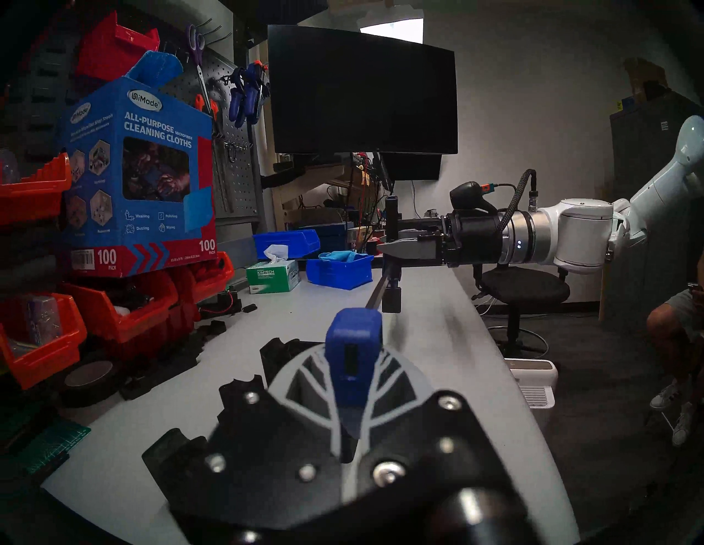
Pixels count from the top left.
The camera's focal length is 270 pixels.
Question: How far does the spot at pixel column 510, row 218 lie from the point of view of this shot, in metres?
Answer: 0.318 metres

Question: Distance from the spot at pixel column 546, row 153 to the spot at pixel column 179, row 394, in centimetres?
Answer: 302.5 centimetres

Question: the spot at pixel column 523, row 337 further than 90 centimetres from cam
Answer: Yep

